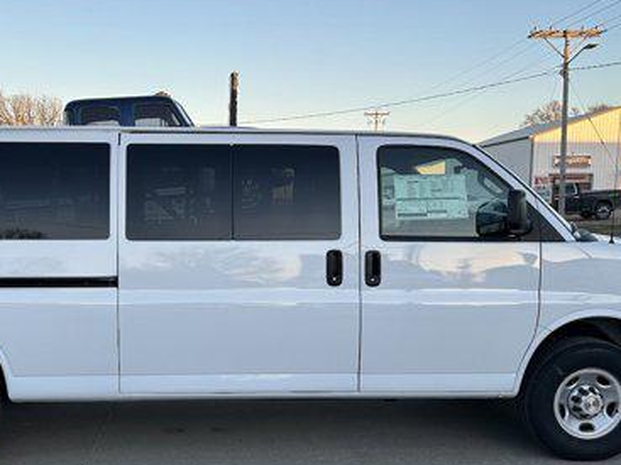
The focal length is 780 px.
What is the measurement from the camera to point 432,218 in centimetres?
520

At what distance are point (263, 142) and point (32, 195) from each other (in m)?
1.49

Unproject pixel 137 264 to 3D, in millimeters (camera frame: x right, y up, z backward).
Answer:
(-1078, -199, -4830)

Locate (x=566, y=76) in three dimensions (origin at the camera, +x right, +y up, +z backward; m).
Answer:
(12.79, 7.79, -41.84)

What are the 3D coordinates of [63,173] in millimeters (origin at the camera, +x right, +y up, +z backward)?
(-1550, 376, -4839)

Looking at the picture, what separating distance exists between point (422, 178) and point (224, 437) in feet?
7.63

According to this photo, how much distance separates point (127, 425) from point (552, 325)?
3.16 m

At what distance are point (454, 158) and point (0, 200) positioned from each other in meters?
2.92

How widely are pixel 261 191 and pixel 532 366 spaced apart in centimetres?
215

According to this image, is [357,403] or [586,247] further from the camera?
[357,403]

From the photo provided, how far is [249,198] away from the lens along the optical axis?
500 centimetres

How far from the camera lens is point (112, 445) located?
538 centimetres

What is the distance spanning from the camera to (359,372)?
510 centimetres

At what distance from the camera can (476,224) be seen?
5221mm

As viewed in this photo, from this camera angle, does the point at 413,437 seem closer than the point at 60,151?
No

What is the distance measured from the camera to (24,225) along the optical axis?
15.5 ft

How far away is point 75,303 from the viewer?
4.76 meters

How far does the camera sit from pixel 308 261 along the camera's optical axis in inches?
196

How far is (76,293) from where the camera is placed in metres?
4.77

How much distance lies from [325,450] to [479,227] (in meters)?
1.83
